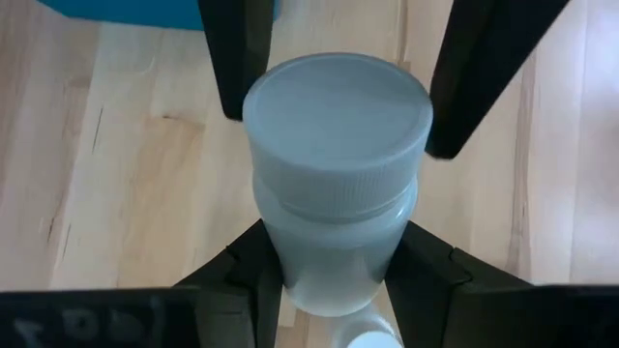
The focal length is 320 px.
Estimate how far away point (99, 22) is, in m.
0.241
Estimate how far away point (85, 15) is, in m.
0.234
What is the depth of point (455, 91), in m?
0.062
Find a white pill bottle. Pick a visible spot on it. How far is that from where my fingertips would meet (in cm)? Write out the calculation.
Where the fingertips would meet: at (337, 225), depth ~ 10.9 cm
White pill bottle: at (338, 106), depth ~ 6.2 cm
Forward = object depth - fingertip depth = 6.2 - 10.9 = -4.7 cm
Right of the fingertips ~ -0.4 cm
Down from the fingertips ~ -3.1 cm
Total distance = sqrt(forward**2 + right**2 + down**2) = sqrt((-4.7)**2 + (-0.4)**2 + (-3.1)**2) = 5.6 cm
